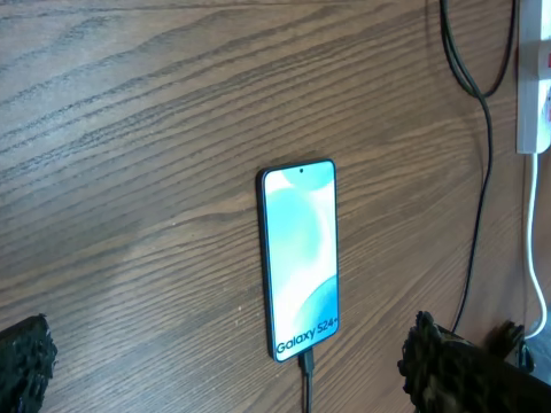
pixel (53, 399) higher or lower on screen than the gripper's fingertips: Lower.
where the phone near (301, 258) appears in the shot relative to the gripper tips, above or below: Above.
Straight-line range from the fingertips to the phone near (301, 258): 208 millimetres.
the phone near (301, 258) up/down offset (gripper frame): 95 millimetres down.
